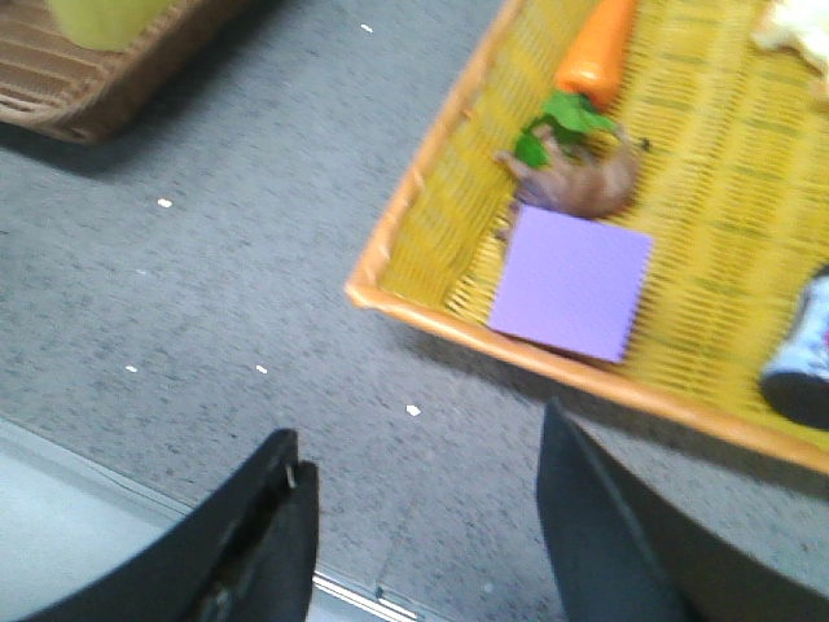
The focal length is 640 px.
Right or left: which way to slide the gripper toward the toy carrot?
Right.
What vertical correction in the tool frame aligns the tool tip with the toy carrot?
Up 7.2 centimetres.
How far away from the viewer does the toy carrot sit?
41.3 centimetres.
